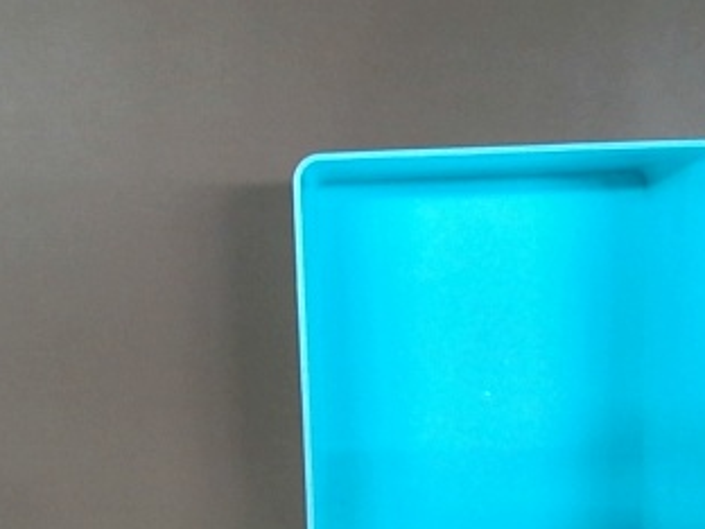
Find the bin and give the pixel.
[514, 421]
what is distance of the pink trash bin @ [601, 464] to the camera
The camera can't see the pink trash bin from here.
